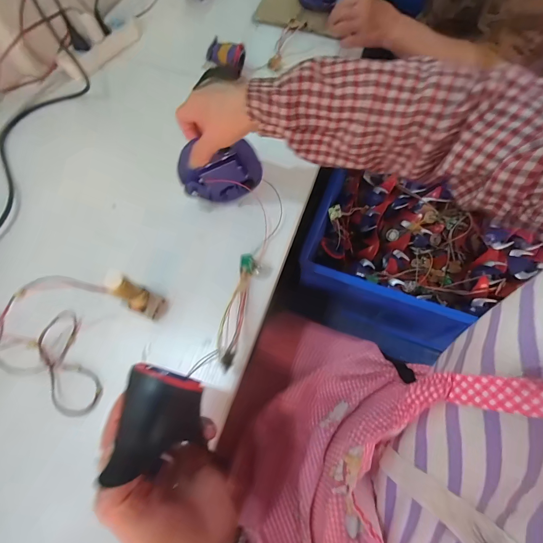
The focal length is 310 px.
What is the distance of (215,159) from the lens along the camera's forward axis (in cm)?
39.8

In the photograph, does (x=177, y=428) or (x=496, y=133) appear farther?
(x=496, y=133)

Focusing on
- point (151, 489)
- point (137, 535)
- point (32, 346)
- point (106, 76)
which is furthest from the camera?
point (106, 76)

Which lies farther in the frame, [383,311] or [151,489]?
[383,311]

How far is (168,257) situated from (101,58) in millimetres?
431

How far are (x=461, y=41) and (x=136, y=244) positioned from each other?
2.082 feet

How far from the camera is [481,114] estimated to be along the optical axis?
0.258 m

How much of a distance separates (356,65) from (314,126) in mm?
62

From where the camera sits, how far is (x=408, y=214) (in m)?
0.713

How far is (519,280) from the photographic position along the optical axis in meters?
0.592

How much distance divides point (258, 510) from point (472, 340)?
15.96 inches

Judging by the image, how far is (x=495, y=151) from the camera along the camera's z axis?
248 millimetres

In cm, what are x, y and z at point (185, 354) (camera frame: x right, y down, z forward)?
(-11.5, 11.1, 41.1)

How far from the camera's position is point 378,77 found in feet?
0.918

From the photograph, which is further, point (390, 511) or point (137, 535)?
point (390, 511)

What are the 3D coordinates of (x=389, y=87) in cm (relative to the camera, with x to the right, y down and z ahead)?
(10.9, -16.9, 28.2)

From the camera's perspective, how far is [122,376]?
377mm

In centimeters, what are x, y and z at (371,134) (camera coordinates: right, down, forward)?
(9.9, -13.6, 30.3)

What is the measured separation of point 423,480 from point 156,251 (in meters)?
0.395

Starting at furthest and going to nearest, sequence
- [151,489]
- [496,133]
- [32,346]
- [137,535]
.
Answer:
[32,346]
[496,133]
[151,489]
[137,535]

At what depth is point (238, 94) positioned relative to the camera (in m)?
0.311

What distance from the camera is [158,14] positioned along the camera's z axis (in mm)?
628

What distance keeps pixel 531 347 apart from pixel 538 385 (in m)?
0.025
